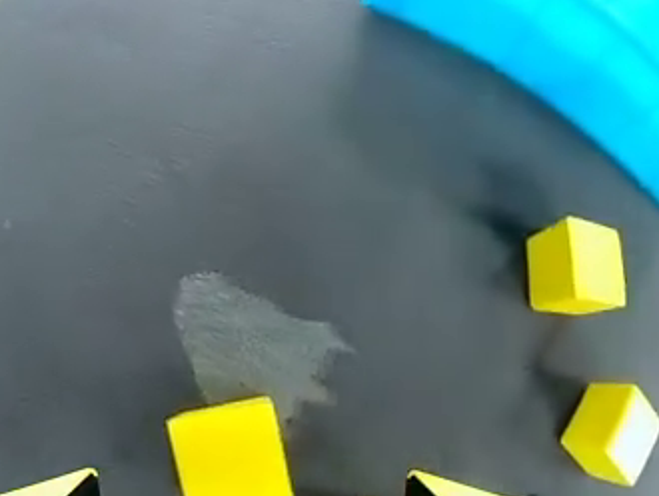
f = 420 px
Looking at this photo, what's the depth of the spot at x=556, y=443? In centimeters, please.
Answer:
About 14.6 cm
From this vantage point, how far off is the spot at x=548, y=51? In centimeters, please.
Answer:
About 16.3 cm
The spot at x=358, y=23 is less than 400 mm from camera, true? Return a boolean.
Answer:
True
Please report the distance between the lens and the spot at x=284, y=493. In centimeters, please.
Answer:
About 10.1 cm
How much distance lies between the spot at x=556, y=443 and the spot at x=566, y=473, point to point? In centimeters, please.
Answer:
About 1.7 cm
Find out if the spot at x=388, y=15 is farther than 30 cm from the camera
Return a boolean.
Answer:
False
